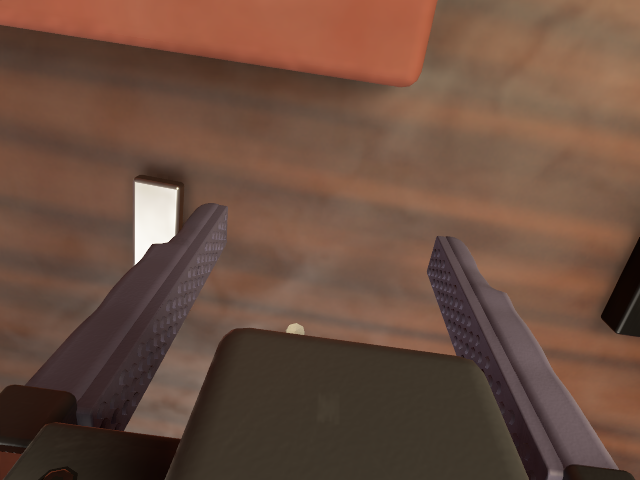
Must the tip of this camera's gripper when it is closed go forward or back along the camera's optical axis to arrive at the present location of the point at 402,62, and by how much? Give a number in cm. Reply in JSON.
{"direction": "back", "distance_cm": 2.7}

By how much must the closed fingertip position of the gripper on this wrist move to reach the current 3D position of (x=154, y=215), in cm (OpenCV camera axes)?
(-8.1, -1.1, 2.9)

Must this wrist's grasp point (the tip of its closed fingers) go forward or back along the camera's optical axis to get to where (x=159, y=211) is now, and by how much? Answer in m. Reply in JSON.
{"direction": "forward", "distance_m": 0.028}

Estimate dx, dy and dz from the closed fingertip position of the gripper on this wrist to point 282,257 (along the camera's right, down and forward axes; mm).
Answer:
(-23, 9, 44)

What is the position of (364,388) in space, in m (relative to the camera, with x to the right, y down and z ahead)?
(0.005, 0.015, 0.044)

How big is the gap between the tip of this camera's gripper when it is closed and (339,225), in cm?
3.6

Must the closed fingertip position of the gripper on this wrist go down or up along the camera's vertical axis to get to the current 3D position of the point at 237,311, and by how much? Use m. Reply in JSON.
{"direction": "down", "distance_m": 0.038}

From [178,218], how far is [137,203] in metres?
0.019

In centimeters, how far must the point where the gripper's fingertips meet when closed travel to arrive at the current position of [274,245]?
4.9

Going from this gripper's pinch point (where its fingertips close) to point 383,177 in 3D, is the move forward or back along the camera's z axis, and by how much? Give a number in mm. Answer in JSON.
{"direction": "forward", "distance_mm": 25}

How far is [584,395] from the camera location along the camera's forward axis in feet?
0.778

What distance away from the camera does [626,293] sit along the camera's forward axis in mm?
200

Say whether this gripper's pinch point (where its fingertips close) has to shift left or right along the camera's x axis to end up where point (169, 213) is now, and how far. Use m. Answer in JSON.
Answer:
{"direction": "left", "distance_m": 0.073}

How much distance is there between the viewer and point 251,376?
4.3 centimetres

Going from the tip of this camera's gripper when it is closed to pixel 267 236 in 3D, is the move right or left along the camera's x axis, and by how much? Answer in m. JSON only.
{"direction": "left", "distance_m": 0.029}

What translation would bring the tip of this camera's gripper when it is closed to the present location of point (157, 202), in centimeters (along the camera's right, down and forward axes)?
(-7.8, -1.7, 2.7)

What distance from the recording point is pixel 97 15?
0.462 feet

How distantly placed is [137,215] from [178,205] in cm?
2.0

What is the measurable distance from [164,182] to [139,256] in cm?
4.1

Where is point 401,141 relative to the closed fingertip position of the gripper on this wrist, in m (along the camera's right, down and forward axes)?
(0.032, -0.043, 0.018)
